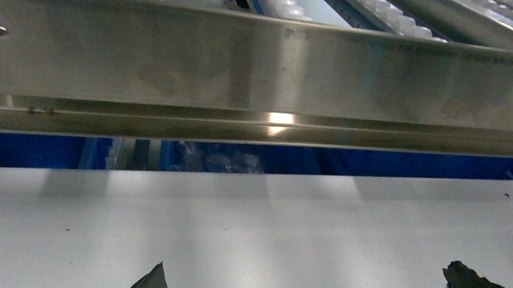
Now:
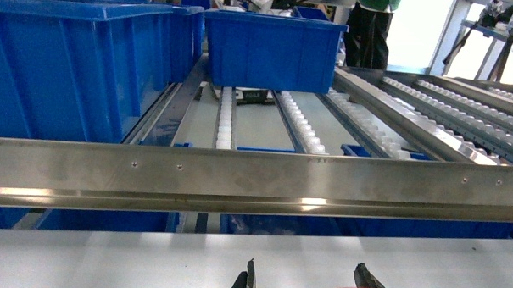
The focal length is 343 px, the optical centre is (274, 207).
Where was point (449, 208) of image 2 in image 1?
[502, 138]
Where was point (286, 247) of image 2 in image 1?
[243, 194]
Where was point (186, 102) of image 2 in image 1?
out of view
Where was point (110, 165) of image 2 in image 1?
out of view
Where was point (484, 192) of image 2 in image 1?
out of view
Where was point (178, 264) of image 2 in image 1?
[54, 227]
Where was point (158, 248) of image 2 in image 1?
[21, 197]
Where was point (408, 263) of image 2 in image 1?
[422, 217]
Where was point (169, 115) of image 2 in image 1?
out of view
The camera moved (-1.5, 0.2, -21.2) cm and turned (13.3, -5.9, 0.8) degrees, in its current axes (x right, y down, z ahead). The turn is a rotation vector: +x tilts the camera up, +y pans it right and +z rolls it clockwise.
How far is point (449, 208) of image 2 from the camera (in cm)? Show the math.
Match in image 1: (502, 138)
Lens distortion: small
With the camera's turn undone = (502, 138) rotated by (-13.3, 5.9, -0.8) degrees = (551, 213)
Disparity in x = 551 - 449 = 102 px
Pixels from centre = 551 - 274 = 277 px
Depth = (focal length * move right - pixels from centre * move ahead) / disparity = (343 * (-1.5) - 277 * (-21.2)) / 102 = (-514.5 - (-5872.4)) / 102 = 5357.9 / 102 = 52.5 cm
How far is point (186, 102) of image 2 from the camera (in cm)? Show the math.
Match in image 1: out of view, so can't triangulate
Estimated depth ≈ 63.9 cm
